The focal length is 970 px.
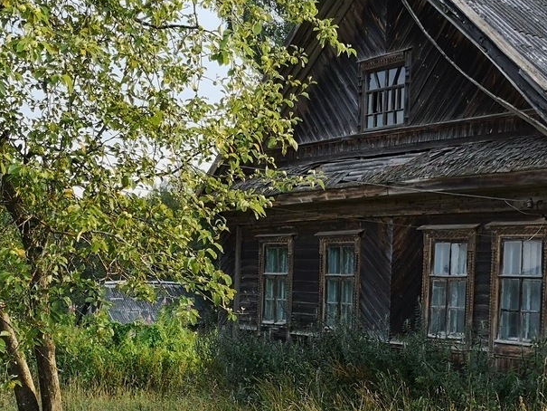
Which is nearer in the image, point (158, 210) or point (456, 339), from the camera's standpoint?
point (158, 210)

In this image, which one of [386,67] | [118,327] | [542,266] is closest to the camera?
[118,327]

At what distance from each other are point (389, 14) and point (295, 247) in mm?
3695

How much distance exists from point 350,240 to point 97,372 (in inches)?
164

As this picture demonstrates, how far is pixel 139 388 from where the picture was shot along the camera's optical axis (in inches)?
542

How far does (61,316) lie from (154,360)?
858 cm

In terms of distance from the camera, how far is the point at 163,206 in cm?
625

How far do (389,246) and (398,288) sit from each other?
58 centimetres

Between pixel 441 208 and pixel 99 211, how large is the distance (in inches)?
268

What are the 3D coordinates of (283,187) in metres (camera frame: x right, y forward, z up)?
(0.08, 7.08, 0.12)

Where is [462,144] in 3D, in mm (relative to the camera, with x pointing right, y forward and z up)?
(2408, 12345, 785)

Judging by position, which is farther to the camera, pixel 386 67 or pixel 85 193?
pixel 386 67

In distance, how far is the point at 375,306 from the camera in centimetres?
1296

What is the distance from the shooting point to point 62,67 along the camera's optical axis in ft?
19.6

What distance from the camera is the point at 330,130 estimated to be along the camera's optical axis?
15.2m

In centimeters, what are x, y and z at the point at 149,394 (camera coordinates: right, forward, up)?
(-164, 1320, -252)

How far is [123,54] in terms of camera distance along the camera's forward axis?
6.17 metres

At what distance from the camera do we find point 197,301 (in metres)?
18.7

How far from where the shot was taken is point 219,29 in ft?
21.2

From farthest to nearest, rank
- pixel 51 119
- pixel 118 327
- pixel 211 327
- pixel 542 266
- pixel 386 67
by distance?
pixel 211 327
pixel 386 67
pixel 542 266
pixel 118 327
pixel 51 119

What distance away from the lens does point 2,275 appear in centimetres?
581

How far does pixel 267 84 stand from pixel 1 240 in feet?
6.88

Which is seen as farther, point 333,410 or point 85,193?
point 333,410
